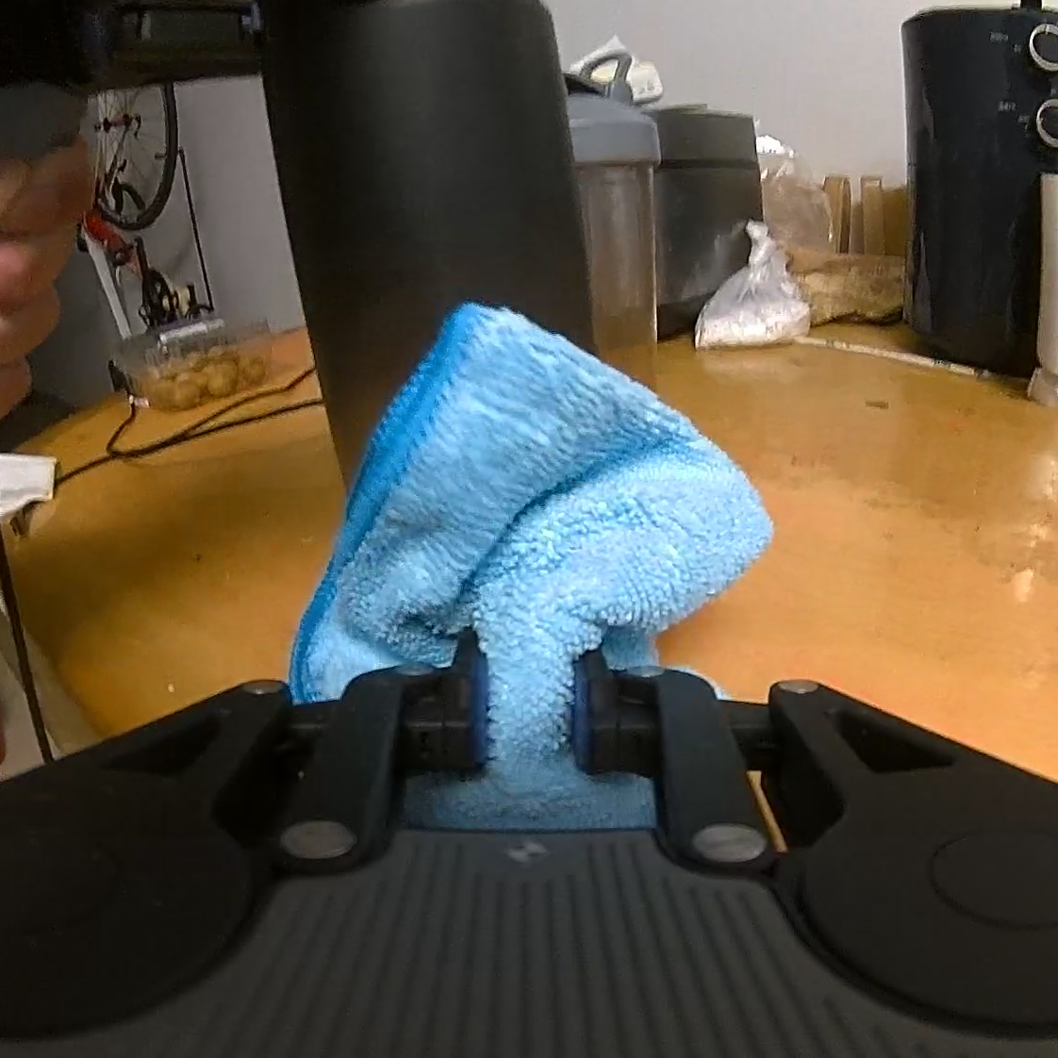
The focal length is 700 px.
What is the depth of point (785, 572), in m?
0.253
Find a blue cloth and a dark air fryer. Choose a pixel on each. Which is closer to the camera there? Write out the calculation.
Blue cloth: pixel (527, 498), depth: about 12.1 cm
Dark air fryer: pixel (1025, 102), depth: about 34.7 cm
Comparison: 12.1 < 34.7
Closer: blue cloth
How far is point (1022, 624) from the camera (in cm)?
19.7
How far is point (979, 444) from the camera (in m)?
0.339
